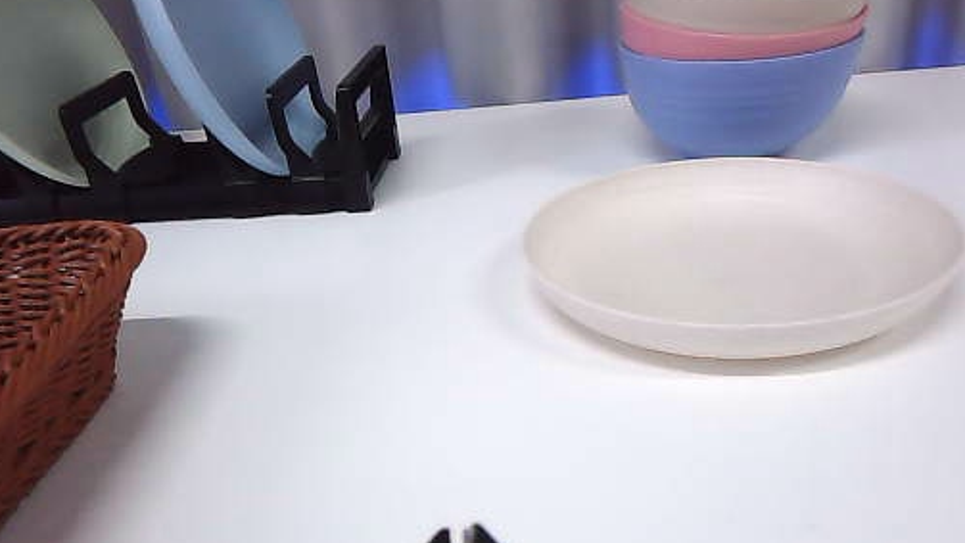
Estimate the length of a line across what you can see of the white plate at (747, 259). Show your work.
Actual size ~ 19.1 cm
Edge pixels: (530, 259), (962, 259)
Apparent size = 962 - 530 = 432 px
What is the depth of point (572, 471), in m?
0.320
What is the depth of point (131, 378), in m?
0.414
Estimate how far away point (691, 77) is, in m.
0.512
